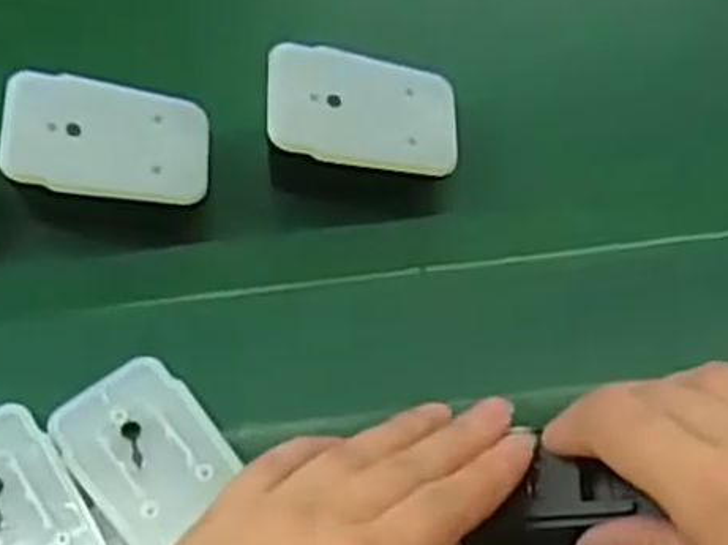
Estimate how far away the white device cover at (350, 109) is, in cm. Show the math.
Endpoints: (267, 96), (457, 122)
Physical size ~ 6.7 cm
Apparent size = sqrt((457 - 267)**2 + (122 - 96)**2) = 192 px
Focal length ~ 1090 px
Depth = focal length * physical size / apparent size = 1090 * 6.7 / 192 = 38.0 cm
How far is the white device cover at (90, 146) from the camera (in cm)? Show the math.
Endpoints: (1, 124), (209, 152)
Physical size ~ 7.2 cm
Apparent size = sqrt((209 - 1)**2 + (152 - 124)**2) = 210 px
Depth = focal length * physical size / apparent size = 1090 * 7.2 / 210 = 37.4 cm
